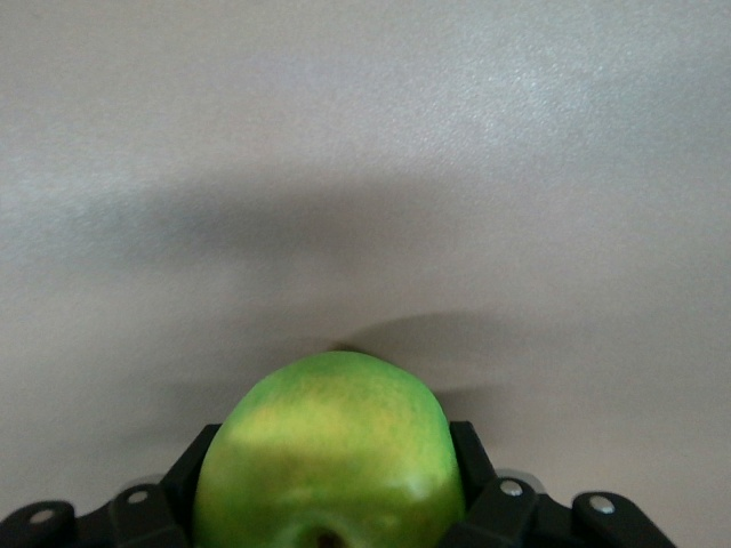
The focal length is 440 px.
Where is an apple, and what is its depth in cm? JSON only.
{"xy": [334, 456], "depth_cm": 10.7}
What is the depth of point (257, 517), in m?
0.104
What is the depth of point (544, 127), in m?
0.145
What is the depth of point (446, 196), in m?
0.152
